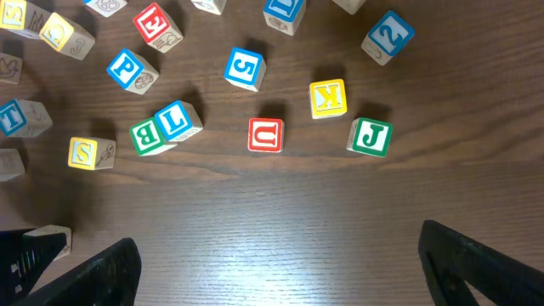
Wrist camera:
Relative to the yellow cube at x=327, y=90, the gripper is on the left.
Toward the yellow cube at x=327, y=90, the red-framed cube at x=265, y=139 must move in the image in this vertical direction: up.
